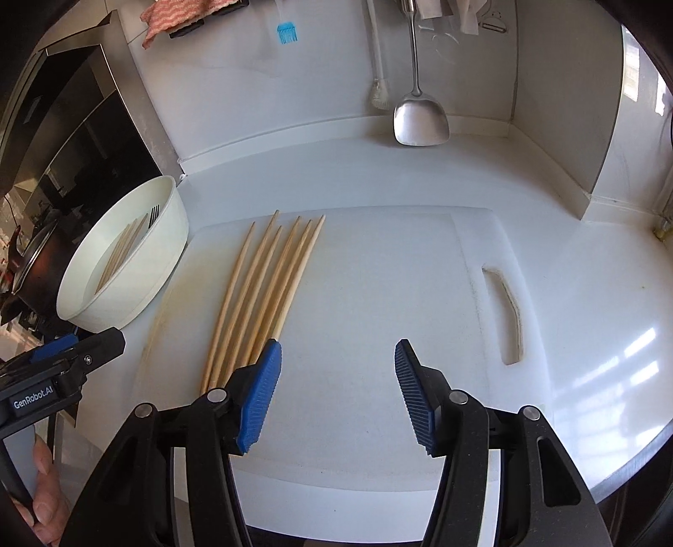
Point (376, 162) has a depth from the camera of 36.2 centimeters.
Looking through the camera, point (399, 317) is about 20.1 centimeters away.
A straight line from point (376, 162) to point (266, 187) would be 17.4 centimeters long.
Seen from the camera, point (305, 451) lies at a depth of 15.3 centimeters.
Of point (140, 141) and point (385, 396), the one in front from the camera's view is point (385, 396).
